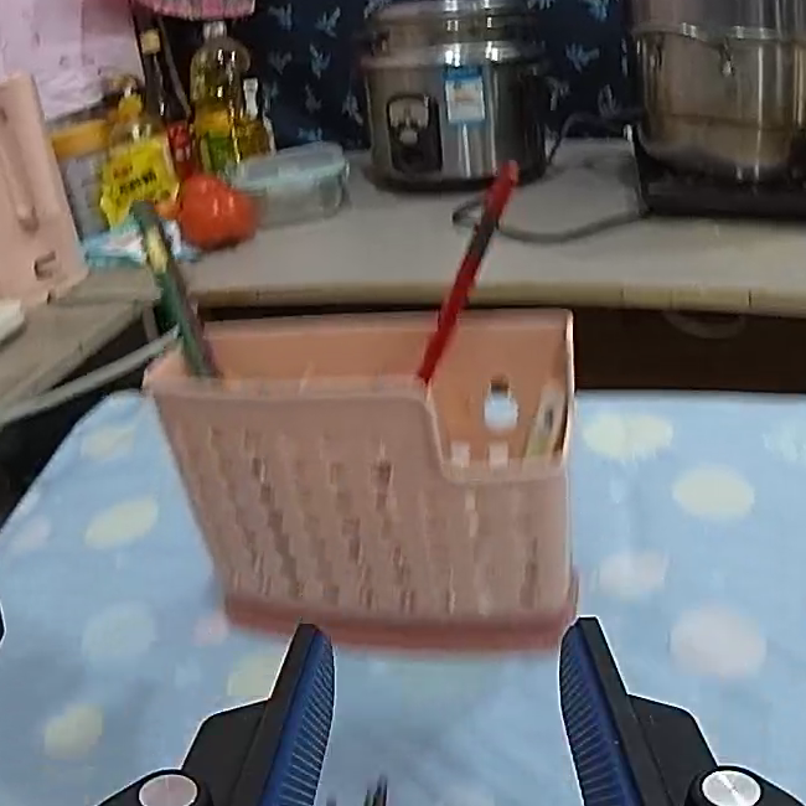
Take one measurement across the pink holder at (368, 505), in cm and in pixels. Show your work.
Actual span: about 15.8 cm
Edge pixels: (358, 316), (364, 642)
Apparent span = sqrt((364 - 358)^2 + (642 - 316)^2) = 326 px
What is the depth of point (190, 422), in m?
0.331
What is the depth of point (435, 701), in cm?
34.1
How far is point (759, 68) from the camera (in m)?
0.696
